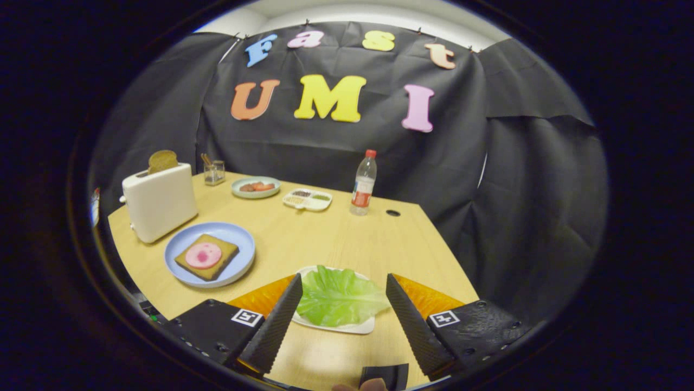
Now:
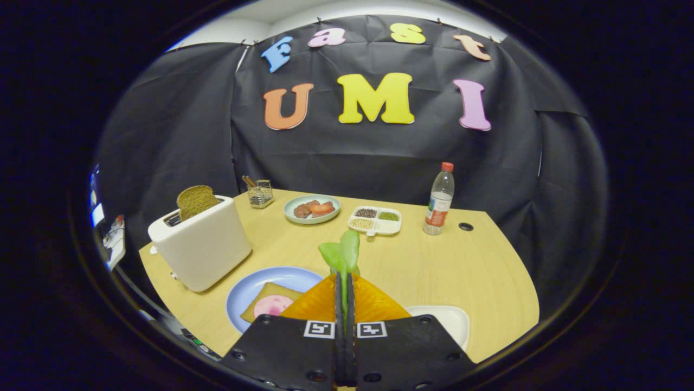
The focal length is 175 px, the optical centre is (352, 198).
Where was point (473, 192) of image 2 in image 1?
[410, 189]
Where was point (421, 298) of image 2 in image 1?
[331, 261]
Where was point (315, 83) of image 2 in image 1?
[282, 80]
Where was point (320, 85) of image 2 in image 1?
[285, 82]
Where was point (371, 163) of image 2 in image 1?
[314, 154]
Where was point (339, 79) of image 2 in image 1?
[302, 79]
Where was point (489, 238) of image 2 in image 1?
[415, 224]
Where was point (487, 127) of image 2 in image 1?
[428, 129]
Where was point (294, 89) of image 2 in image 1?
[262, 84]
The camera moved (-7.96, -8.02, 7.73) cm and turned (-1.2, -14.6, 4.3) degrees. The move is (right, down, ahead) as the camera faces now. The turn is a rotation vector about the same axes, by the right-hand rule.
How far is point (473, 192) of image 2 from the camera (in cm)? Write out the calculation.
Same point in image 1: (410, 189)
Lens distortion: too large to triangulate
Depth ≈ 71.4 cm
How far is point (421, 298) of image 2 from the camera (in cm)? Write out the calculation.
Same point in image 1: (331, 261)
Lens distortion: too large to triangulate
Depth ≈ 25.3 cm
